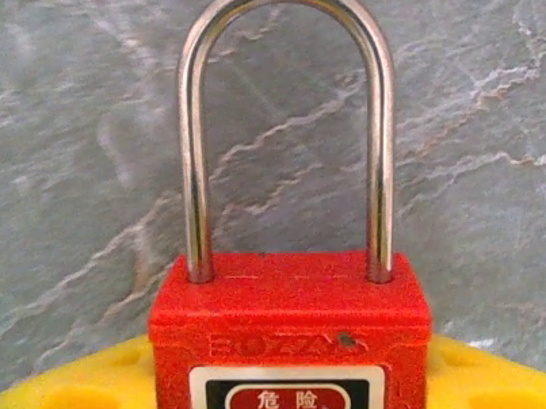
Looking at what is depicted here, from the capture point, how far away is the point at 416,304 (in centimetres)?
7.2

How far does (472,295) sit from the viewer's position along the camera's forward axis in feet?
0.34

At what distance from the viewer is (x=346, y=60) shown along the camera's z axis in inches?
3.55

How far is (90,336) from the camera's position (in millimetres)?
107

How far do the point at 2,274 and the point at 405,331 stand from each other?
7.7 centimetres

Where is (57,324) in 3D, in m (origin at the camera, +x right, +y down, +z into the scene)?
(-0.042, 0.023, 0.107)

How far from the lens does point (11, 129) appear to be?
9.6cm

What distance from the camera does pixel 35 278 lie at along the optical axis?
104 millimetres

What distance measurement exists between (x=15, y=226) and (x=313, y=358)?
6.3 centimetres

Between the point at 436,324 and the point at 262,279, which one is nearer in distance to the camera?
the point at 262,279

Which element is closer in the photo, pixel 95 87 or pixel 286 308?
pixel 286 308

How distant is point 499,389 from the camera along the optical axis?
72mm

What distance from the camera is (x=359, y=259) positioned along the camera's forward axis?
0.09 m

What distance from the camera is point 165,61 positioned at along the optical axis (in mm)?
91

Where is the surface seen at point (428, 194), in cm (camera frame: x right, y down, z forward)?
(2.9, -0.2, 9.7)

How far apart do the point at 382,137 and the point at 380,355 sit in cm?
3.0

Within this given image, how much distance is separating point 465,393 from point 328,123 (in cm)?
4.8

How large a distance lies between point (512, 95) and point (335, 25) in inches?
1.34

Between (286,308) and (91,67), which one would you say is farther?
(91,67)

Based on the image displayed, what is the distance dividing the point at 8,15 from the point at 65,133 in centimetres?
2.2

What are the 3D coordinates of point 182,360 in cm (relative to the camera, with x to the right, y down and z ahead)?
(-1.2, 2.1, 7.3)
